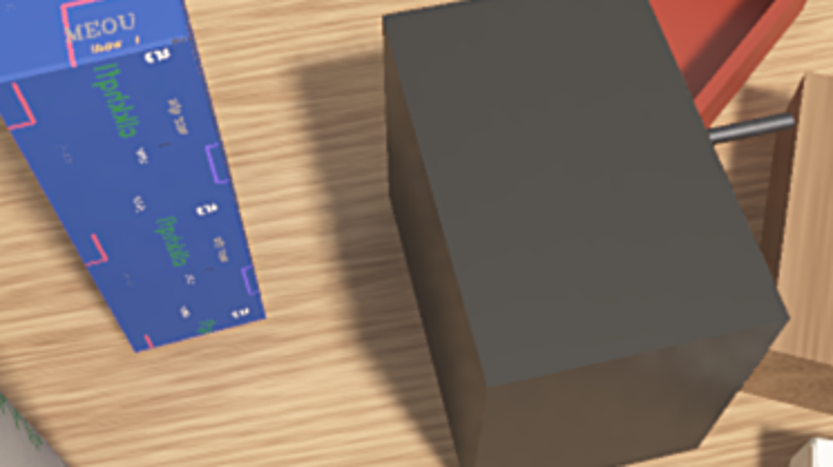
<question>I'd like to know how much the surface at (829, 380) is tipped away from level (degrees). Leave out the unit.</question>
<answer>90</answer>
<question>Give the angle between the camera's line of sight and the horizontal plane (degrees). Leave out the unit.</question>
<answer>61</answer>
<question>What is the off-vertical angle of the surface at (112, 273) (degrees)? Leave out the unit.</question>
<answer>0</answer>
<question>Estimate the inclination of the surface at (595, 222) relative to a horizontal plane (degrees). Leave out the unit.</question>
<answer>0</answer>
